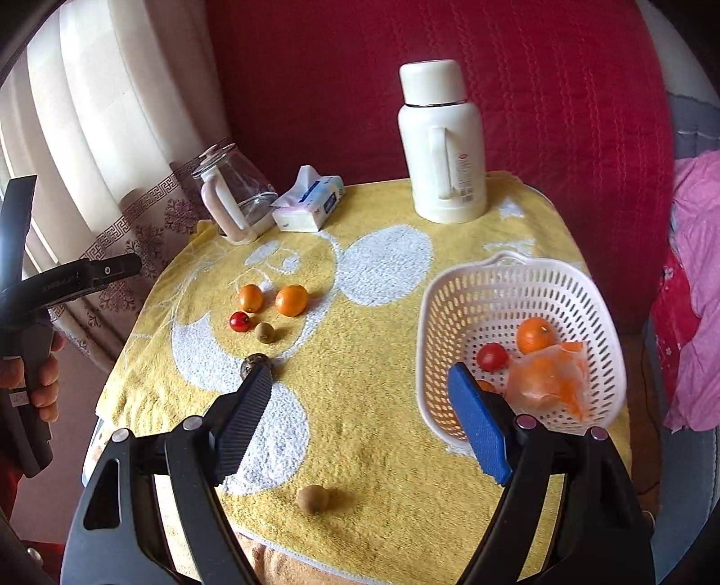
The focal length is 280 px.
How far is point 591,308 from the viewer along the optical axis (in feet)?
0.587

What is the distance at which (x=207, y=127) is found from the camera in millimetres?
832

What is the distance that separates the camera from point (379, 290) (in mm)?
344

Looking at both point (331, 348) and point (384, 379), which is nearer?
point (384, 379)

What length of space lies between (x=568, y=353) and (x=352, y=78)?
0.943 meters

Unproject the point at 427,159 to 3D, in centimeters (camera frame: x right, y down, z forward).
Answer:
(9.5, -18.2, 33.3)

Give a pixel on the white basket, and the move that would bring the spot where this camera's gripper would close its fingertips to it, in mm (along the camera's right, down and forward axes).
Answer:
(495, 270), offset (128, -59, 104)

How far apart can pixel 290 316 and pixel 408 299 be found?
150 mm

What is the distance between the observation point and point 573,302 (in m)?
0.202

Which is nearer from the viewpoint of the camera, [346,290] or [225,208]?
[346,290]

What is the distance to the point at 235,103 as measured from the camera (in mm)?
876

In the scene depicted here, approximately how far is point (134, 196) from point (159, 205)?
0.339 ft

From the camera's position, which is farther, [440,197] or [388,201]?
[388,201]

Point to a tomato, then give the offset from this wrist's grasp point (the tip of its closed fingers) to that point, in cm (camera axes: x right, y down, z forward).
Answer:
(493, 357), offset (12.1, 1.9, 9.3)

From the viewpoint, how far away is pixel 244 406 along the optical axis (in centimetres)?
8.6

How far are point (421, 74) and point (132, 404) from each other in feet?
2.110

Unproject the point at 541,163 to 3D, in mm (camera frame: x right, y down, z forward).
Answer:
(569, -406, 640)

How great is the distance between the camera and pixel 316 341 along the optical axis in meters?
0.319

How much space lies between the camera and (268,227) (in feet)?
1.740

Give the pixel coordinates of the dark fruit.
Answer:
(254, 360)
